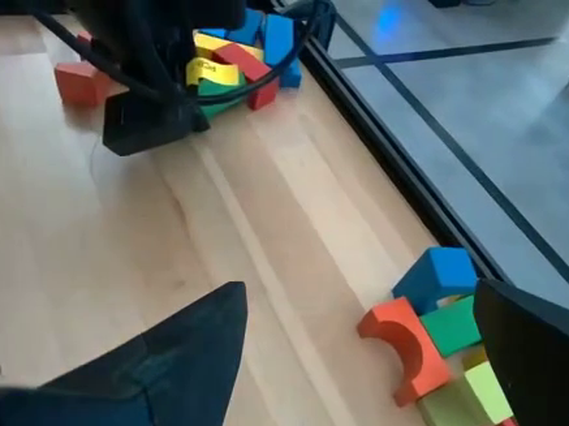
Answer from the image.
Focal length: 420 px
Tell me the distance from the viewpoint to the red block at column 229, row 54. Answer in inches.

15.5 in

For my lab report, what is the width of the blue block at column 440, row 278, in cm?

3.0 cm

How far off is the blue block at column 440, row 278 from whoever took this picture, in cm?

26.7 cm

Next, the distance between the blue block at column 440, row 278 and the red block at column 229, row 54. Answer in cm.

28.3 cm

